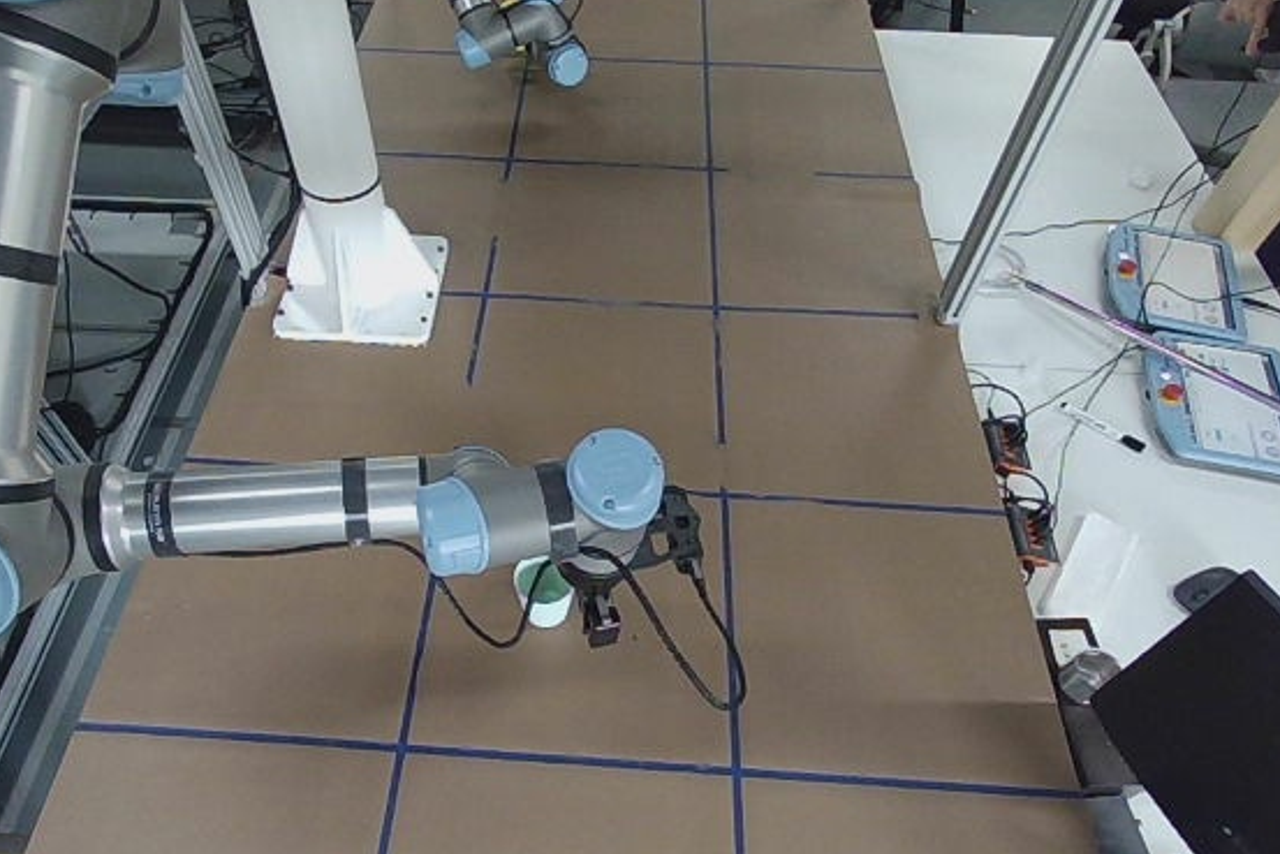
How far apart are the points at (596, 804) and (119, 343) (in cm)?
211.6
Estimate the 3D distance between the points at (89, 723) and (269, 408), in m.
0.527
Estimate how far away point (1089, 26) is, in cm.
103.1
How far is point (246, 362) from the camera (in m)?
1.388
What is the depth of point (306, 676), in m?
1.074
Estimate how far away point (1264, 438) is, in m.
1.413
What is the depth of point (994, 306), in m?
1.624
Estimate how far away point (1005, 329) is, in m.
1.583
